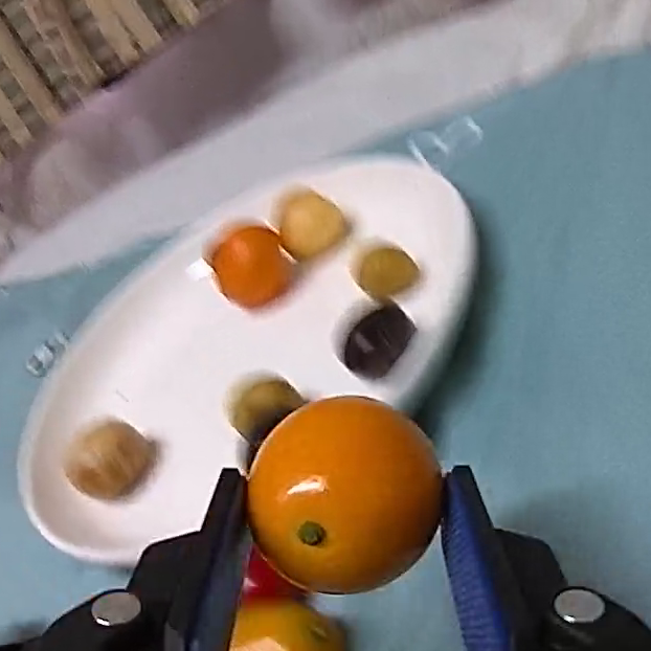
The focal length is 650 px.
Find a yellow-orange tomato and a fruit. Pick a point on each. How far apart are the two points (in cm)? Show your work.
Yellow-orange tomato: pixel (251, 266), depth ≈ 33.4 cm
Fruit: pixel (344, 483), depth ≈ 10.8 cm
Difference in the image plane ≈ 7.7 cm
Depth difference = 33.4 - 10.8 = 22.6 cm
Straight-line distance = √(difference in the image plane² + depth difference²) = √(7.7² + 22.6²) = 23.9 cm
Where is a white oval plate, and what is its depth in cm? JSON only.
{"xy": [158, 360], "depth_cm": 37.0}
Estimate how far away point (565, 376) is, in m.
0.203
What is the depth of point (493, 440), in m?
0.206
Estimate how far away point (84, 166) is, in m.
1.220
